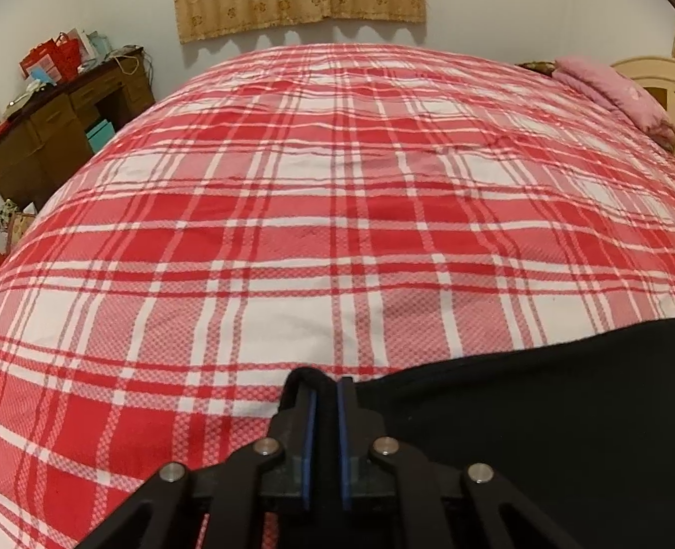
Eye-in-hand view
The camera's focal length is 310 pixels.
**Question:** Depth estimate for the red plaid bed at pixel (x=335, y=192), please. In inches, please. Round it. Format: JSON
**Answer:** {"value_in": 8}

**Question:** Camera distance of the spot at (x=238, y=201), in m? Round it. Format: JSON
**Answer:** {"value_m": 0.20}

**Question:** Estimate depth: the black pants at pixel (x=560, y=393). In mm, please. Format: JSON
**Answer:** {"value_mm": 119}

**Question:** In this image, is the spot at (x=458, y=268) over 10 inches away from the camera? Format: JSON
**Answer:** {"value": false}

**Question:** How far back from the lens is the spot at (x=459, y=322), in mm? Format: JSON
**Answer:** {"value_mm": 140}

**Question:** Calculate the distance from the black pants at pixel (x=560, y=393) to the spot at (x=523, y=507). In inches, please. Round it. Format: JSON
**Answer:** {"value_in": 4}

